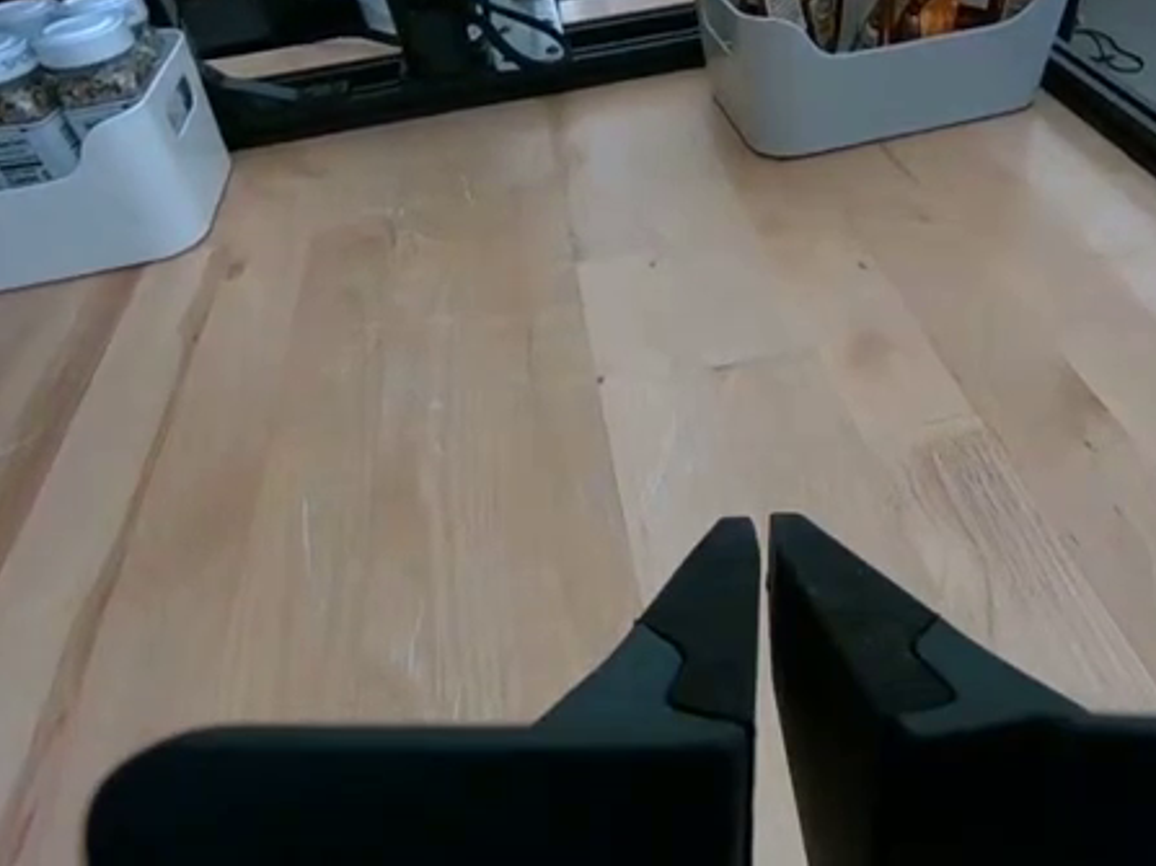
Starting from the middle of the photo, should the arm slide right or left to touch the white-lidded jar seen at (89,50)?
left

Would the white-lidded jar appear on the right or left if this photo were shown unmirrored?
left

